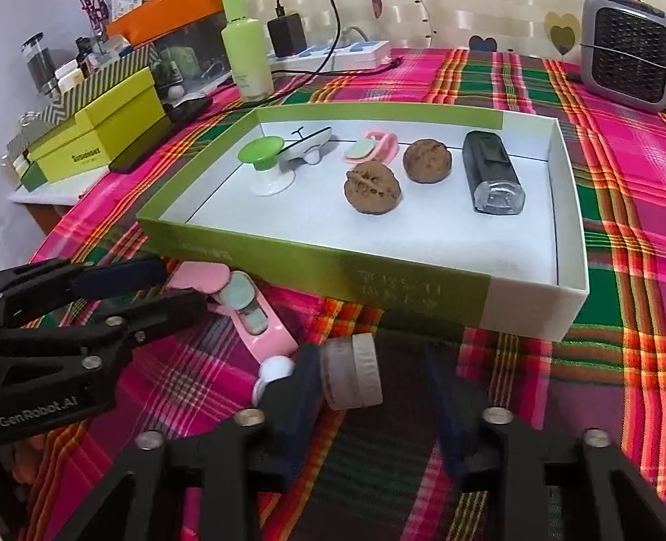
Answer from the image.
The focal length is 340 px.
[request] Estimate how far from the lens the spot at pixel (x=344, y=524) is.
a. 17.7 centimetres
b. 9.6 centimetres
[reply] b.
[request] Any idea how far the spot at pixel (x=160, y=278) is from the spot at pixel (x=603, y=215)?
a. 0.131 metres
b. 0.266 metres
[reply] b.
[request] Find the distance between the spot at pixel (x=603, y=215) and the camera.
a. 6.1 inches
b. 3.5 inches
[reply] a.
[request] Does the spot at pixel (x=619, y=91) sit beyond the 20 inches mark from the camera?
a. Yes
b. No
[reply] b.
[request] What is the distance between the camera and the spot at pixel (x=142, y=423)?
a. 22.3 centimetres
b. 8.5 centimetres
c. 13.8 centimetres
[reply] c.
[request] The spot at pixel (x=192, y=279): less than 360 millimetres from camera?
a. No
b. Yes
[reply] b.
